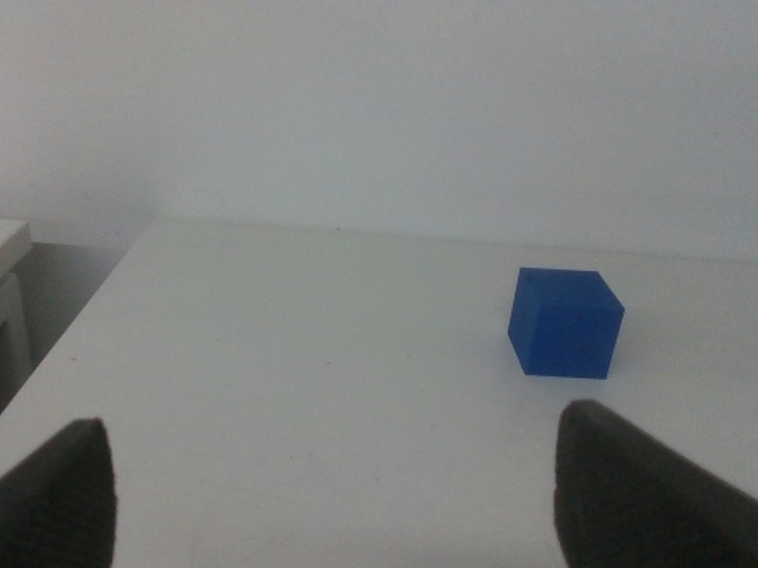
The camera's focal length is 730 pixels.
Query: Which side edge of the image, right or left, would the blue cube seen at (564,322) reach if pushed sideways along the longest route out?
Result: Left
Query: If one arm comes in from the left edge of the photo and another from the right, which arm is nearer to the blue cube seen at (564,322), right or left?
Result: Right
